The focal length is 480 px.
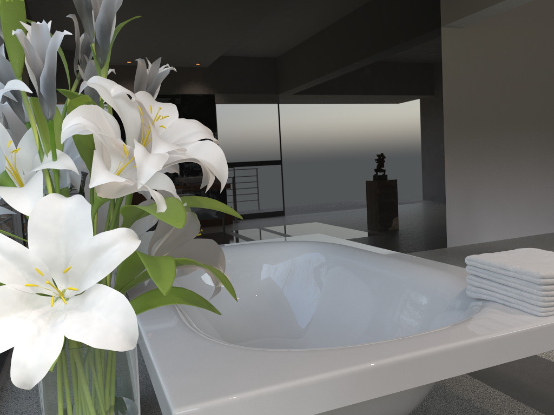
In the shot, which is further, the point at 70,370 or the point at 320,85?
the point at 320,85

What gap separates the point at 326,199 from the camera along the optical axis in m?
4.56

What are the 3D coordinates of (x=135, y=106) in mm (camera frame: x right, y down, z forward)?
(-204, -139, 691)

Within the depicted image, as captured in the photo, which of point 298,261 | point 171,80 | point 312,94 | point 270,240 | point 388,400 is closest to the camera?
point 388,400

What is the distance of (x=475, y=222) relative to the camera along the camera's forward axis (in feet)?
17.3

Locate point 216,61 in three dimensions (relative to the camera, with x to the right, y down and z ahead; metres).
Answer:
(-0.52, -1.20, 4.10)

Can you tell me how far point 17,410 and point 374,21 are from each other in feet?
14.0

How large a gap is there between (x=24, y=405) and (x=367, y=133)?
3628mm

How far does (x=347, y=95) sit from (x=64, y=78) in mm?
2477

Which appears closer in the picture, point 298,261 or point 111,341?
point 111,341

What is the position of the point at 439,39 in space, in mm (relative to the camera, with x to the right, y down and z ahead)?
(1676, -1688, 4963)

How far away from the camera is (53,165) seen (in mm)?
602

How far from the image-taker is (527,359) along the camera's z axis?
2.26 meters

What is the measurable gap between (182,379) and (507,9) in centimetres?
469

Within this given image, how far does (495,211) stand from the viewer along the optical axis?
17.6ft

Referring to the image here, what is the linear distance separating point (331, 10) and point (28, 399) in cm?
391

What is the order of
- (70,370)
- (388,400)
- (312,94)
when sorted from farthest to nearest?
(312,94) → (388,400) → (70,370)

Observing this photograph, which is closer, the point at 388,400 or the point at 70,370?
the point at 70,370

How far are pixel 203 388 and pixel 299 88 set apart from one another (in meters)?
3.69

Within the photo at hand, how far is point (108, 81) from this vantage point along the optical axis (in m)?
0.65

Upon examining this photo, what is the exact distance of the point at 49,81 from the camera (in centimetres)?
56

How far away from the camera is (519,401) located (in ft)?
6.18

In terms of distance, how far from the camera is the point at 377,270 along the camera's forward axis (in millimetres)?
2276
